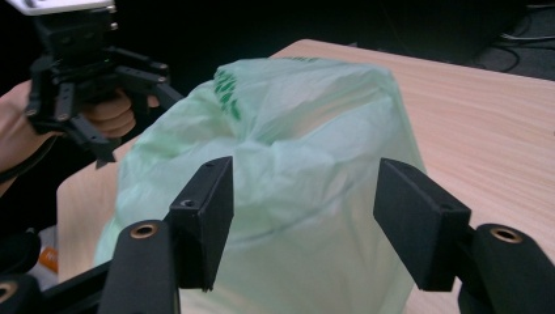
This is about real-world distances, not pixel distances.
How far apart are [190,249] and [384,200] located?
0.209 ft

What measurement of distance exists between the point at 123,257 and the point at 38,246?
0.49 m

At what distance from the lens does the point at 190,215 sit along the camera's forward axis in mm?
67

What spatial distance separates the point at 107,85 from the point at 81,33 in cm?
4.7

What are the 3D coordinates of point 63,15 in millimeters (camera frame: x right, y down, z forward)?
(-178, -118, 235)

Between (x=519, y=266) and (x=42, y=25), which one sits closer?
(x=519, y=266)

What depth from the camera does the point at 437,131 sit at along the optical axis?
0.34 meters

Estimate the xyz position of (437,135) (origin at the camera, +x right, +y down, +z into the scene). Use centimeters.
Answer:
(18.9, -2.5, 33.3)

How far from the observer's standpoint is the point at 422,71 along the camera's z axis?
0.44 m

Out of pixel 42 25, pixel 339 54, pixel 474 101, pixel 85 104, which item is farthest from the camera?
pixel 339 54

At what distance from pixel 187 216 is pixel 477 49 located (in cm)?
184.3

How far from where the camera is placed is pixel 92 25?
0.817ft

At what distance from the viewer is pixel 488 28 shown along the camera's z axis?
1453 millimetres

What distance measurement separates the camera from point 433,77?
417 mm

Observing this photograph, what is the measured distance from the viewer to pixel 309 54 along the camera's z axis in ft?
2.00

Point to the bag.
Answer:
(295, 162)

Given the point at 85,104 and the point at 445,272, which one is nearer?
the point at 445,272

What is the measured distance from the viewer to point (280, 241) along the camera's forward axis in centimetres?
16.2
